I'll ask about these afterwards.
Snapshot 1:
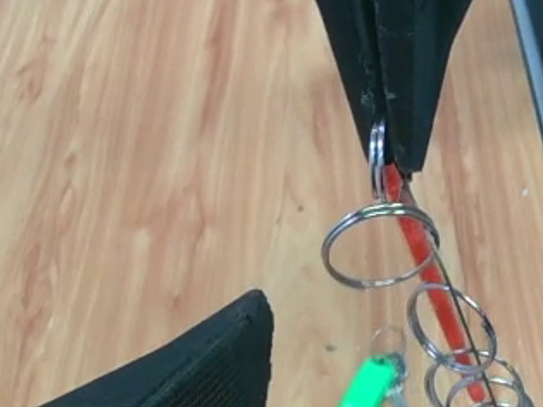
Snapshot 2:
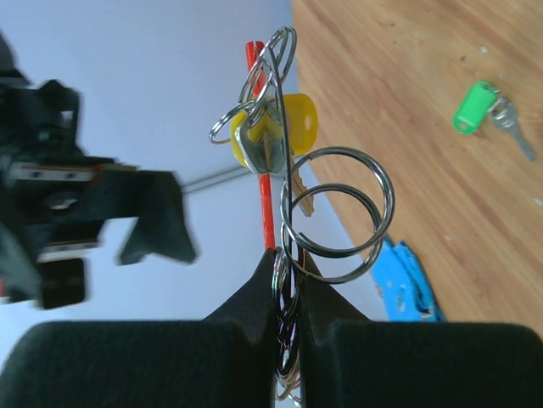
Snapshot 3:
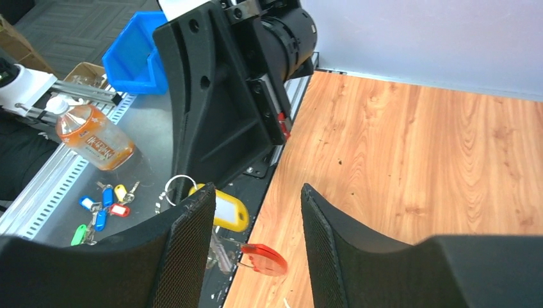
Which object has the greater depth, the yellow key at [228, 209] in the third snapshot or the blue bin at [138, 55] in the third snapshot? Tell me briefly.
I think the blue bin.

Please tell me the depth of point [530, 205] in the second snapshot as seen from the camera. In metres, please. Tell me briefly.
Point [530, 205] in the second snapshot sits about 0.279 m away.

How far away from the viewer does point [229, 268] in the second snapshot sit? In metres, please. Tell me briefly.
The camera is 0.875 m from point [229, 268] in the second snapshot.

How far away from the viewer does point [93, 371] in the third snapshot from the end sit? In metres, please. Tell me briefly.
Around 0.507 m.

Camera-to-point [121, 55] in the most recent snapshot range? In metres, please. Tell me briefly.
0.770 m or so.

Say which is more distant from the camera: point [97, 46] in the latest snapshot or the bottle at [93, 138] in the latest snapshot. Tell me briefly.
Point [97, 46] in the latest snapshot is farther.

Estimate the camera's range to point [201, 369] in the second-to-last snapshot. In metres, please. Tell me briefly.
Looks like 0.032 m.

